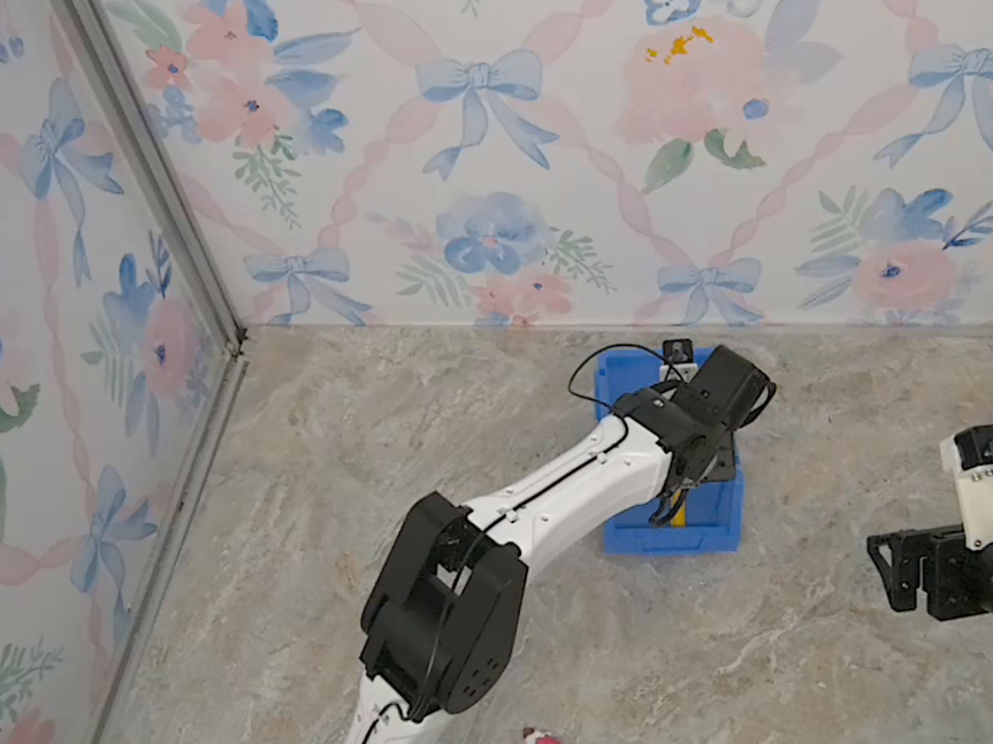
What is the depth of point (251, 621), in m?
0.95
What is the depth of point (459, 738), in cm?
87.0
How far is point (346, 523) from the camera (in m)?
1.03
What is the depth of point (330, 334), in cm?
122.6
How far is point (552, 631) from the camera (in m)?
0.94
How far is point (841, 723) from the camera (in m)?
0.88
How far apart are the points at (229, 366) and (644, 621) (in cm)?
72.2
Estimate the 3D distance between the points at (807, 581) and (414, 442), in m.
0.51
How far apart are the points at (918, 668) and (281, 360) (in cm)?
90.2
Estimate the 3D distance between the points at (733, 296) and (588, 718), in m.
0.62
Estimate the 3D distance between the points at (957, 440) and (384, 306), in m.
0.83
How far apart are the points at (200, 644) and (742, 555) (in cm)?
61.2
